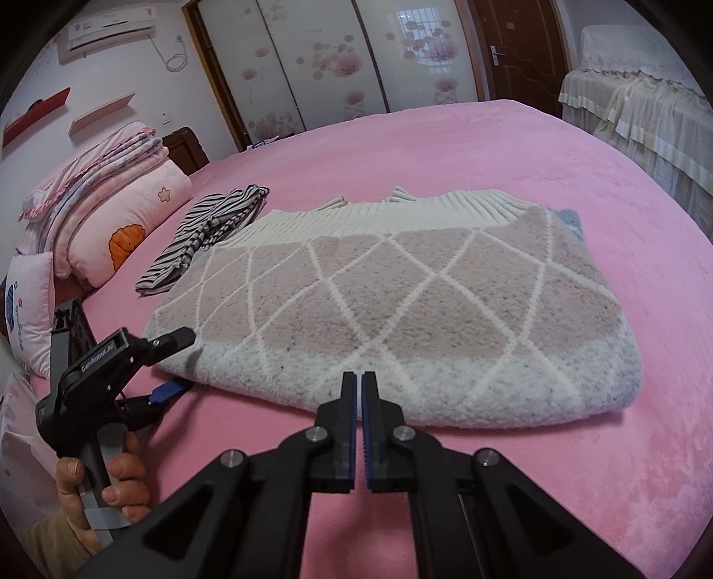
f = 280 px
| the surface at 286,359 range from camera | 177 mm |
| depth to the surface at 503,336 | 147 mm |
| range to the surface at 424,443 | 71 mm |
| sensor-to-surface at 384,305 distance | 180 mm |
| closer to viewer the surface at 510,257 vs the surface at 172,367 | the surface at 510,257 |
